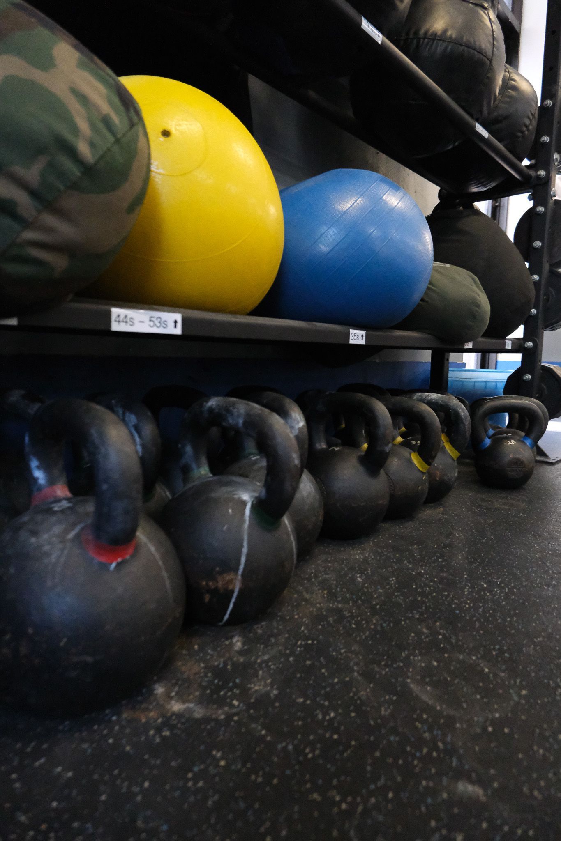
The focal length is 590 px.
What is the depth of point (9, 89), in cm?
58.6
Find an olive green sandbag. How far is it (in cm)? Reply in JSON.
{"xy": [451, 307], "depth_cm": 133.5}
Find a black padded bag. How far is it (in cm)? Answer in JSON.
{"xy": [485, 263], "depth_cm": 161.8}
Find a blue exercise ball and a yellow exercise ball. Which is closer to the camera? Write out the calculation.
Blue exercise ball: pixel (350, 251), depth ~ 105.5 cm
Yellow exercise ball: pixel (198, 208), depth ~ 84.7 cm
Compare the depths: 84.7 < 105.5
Answer: yellow exercise ball
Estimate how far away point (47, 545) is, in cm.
64.8
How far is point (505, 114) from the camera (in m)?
1.561
